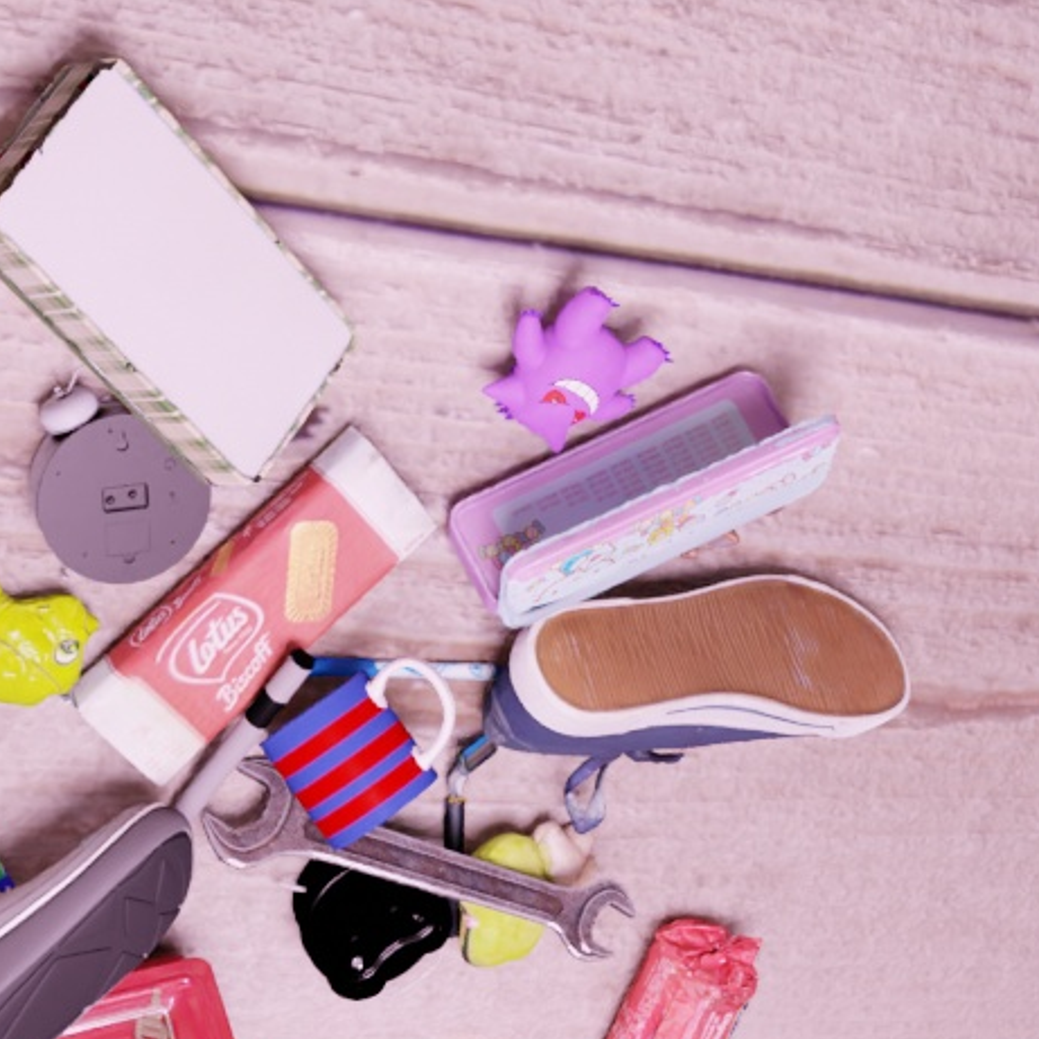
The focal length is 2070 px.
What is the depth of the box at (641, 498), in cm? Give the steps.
Edges: (475, 585), (832, 419)
Real size parallel to the image plane: about 22.2 cm
Size in the image = sqrt((832 - 475)^2 + (585 - 419)^2) = 394 px
Distance = focal length * real size / size in the image = 2070 * 22.2 / 394 = 116.6 cm
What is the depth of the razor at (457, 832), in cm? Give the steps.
Edges: (494, 742), (457, 933)
Real size parallel to the image plane: about 12.2 cm
Size in the image = sqrt((494 - 457)^2 + (933 - 742)^2) = 195 px
Distance = focal length * real size / size in the image = 2070 * 12.2 / 195 = 129.5 cm
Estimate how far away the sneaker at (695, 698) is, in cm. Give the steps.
Edges: (498, 747), (870, 615)
Real size parallel to the image plane: about 24.4 cm
Size in the image = sqrt((870 - 498)^2 + (747 - 615)^2) = 395 px
Distance = focal length * real size / size in the image = 2070 * 24.4 / 395 = 127.9 cm
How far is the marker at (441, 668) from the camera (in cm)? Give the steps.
Edges: (292, 657), (501, 669)
Real size parallel to the image plane: about 12.4 cm
Size in the image = sqrt((501 - 292)^2 + (669 - 657)^2) = 209 px
Distance = focal length * real size / size in the image = 2070 * 12.4 / 209 = 122.8 cm
